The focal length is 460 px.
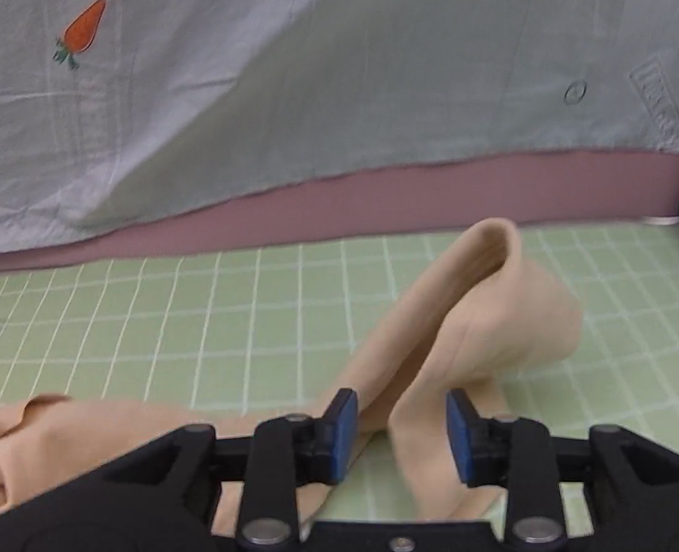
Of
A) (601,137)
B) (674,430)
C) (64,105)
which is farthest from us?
(601,137)

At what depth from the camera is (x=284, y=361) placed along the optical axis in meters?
0.329

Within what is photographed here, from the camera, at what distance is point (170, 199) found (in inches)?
16.32

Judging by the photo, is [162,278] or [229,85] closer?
[229,85]

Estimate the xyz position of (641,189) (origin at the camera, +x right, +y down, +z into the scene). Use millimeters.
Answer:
(333, -100, 428)

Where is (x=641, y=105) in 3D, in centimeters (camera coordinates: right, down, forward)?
(31.1, -18.4, 38.6)

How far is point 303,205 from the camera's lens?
1.397 ft

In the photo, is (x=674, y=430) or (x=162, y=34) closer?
(x=674, y=430)

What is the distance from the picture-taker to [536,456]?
2.87 inches

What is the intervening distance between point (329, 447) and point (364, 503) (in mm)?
181

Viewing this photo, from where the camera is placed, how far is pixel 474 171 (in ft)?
1.386

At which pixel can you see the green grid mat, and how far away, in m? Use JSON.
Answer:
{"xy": [178, 324], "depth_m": 0.364}

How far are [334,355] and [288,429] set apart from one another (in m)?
0.242

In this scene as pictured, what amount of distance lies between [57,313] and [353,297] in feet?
0.939

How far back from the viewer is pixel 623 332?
0.317 meters

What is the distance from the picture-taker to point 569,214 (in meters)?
0.439

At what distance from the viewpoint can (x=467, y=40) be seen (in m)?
0.343

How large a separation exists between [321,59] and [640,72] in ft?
1.040

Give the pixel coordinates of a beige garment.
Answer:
(458, 324)
